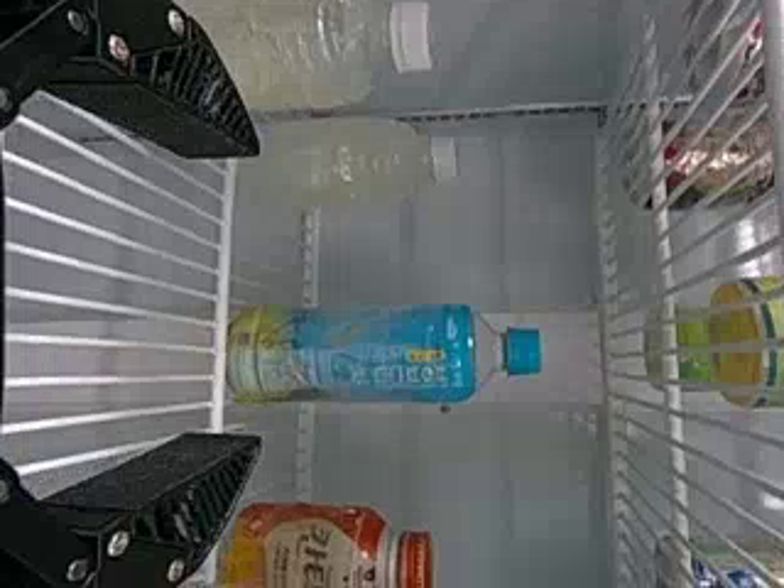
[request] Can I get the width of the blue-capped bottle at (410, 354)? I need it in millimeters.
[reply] roughly 58 mm
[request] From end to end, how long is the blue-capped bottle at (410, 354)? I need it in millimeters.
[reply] About 199 mm.
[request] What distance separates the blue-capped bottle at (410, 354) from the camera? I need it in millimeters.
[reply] That's 325 mm.
